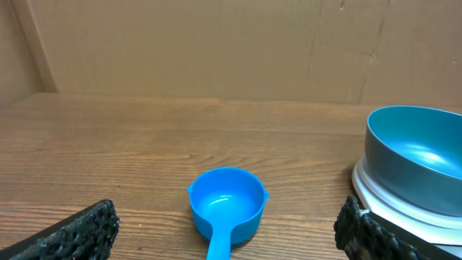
Image-frame vertical shift to point the gripper at the white scale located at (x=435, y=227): down
the small blue scoop located at (x=228, y=195) left-right offset relative to the gripper (millimeters): 4 left
the white scale offset left or right of the gripper (millimeters): 227 right
end effector tip to the blue bowl located at (x=413, y=147) distance (millimeters): 371
